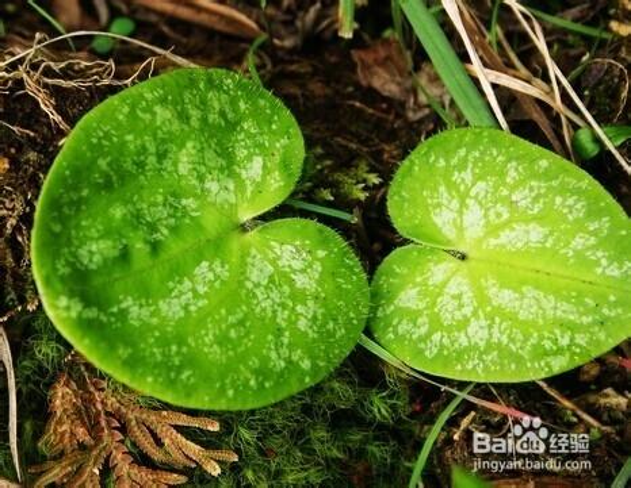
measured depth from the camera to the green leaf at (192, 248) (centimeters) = 20.8
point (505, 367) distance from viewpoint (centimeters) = 21.5
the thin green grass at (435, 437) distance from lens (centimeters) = 22.4
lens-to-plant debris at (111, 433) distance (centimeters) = 22.0
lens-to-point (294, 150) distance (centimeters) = 22.1
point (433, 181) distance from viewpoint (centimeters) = 22.5
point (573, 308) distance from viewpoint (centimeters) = 21.6
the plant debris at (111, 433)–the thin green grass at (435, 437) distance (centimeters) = 6.3
